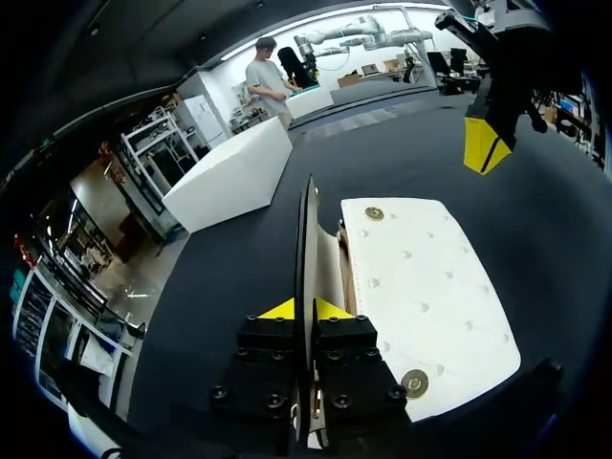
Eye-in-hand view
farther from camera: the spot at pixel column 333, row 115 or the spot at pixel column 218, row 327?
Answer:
The spot at pixel column 333, row 115
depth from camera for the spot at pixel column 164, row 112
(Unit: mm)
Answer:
2884 mm
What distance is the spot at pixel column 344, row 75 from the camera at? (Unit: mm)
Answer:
3606 mm
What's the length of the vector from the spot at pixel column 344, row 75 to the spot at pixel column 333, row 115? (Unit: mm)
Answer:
3929 mm
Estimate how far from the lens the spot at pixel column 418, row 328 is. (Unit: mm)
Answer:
106 mm
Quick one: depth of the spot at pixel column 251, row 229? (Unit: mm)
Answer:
429 mm
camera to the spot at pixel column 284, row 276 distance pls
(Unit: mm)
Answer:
294 mm
